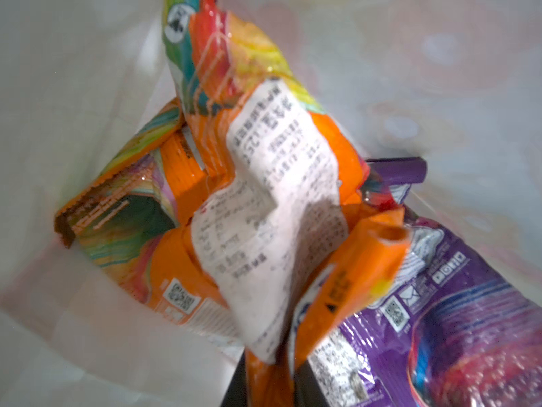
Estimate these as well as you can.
the surface at <22, 249> distance to camera: 98mm
the surface at <40, 368> depth: 87mm
the surface at <13, 221> distance to camera: 100mm
